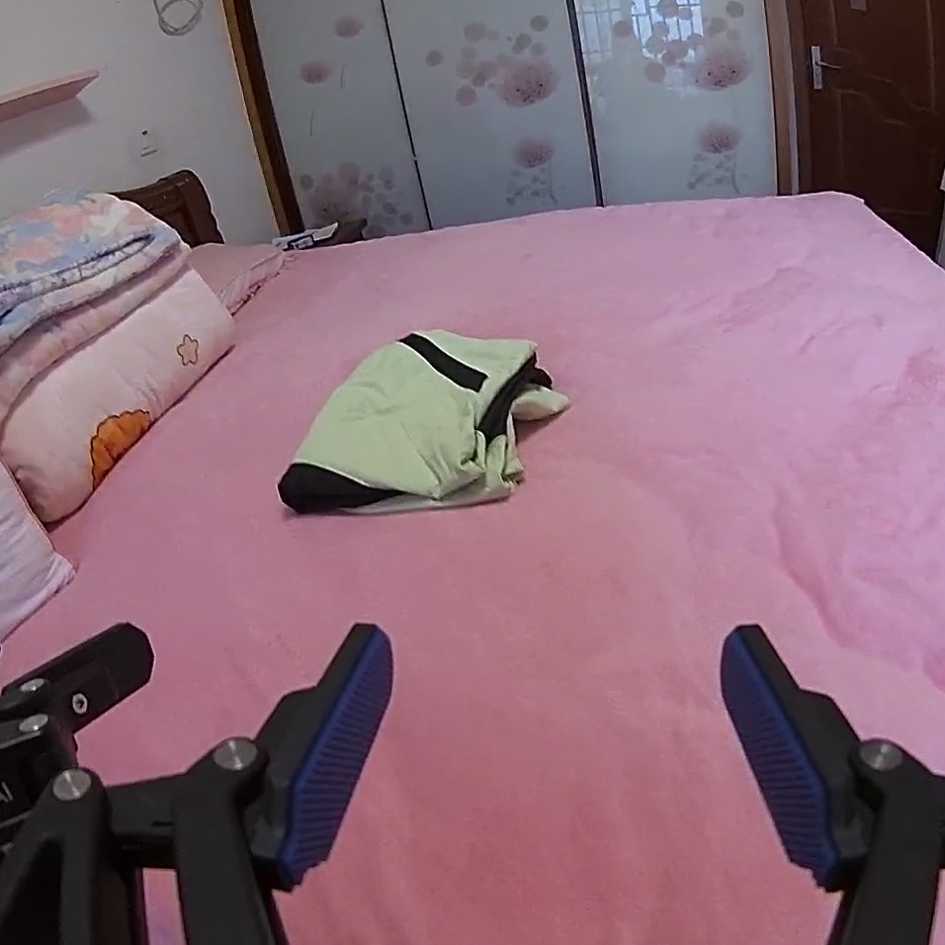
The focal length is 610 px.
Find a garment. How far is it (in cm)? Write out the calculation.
Pixel: (418, 429)
Endpoints: (310, 429), (565, 408)
Span in the image = √((565 - 310)² + (429 - 408)²) = 256 px
Physical span ≈ 31.6 cm
Depth = focal length × physical span / span in the image = 610 × 31.6 / 256 = 75.3 cm
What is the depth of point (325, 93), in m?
2.004
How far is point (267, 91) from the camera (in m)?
1.999
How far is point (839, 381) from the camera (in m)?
0.706
